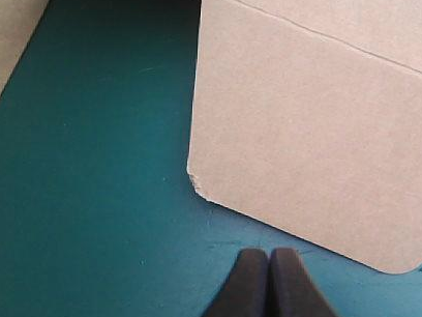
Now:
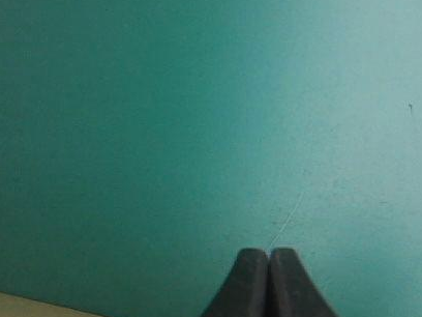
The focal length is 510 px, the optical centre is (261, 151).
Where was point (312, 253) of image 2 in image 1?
out of view
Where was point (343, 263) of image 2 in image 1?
out of view
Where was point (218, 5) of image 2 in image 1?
out of view
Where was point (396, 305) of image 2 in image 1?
out of view
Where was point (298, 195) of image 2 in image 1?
out of view
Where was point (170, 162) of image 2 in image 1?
out of view
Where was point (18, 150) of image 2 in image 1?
out of view
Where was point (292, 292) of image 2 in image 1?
on the gripper
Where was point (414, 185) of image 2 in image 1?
out of view
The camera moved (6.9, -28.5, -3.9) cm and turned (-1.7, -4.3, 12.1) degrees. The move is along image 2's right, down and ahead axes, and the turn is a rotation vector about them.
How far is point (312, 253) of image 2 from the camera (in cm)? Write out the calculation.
Match in image 1: out of view, so can't triangulate
Depth by eye ≈ 32.9 cm
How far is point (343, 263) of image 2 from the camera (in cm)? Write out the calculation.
Match in image 1: out of view, so can't triangulate
Depth by eye ≈ 32.4 cm
